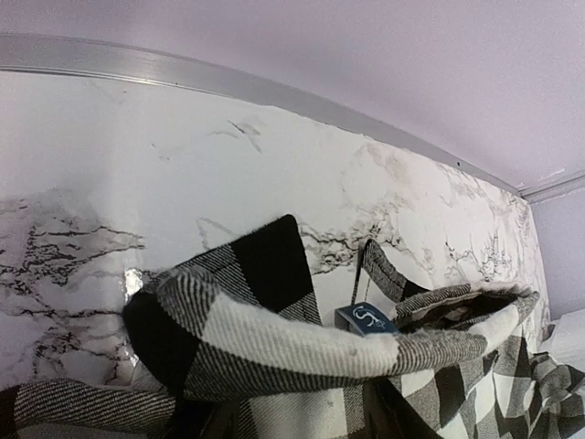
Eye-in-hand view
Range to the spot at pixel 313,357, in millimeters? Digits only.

77

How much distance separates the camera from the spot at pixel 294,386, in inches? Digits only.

3.0

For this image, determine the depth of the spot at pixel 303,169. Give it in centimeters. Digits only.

14.5

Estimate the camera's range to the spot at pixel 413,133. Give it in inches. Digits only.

10.2

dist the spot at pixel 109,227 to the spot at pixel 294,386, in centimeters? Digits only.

7.5

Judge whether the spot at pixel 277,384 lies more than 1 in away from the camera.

yes

